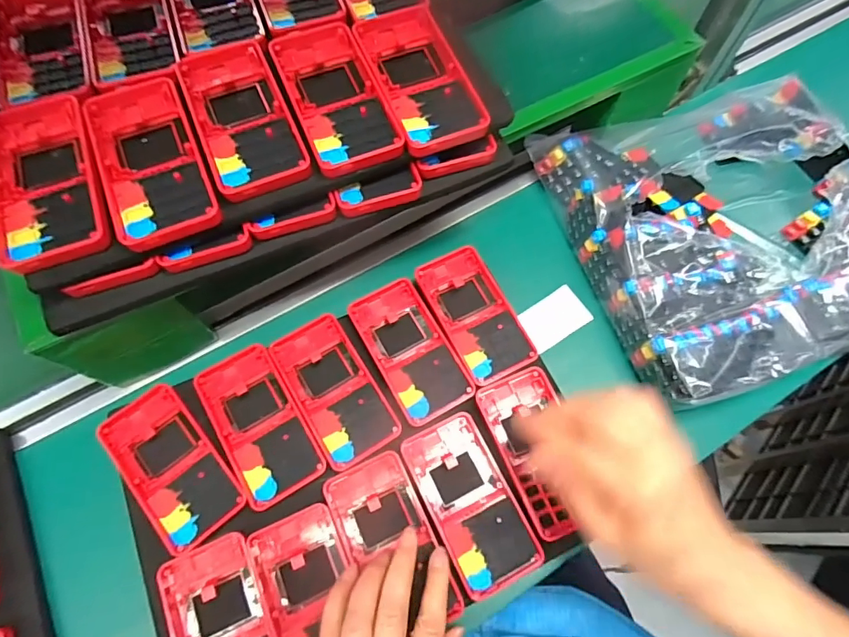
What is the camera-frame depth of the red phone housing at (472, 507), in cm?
36.1
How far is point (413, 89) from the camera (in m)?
0.347
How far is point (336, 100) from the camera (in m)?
0.340
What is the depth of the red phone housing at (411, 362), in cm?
40.6
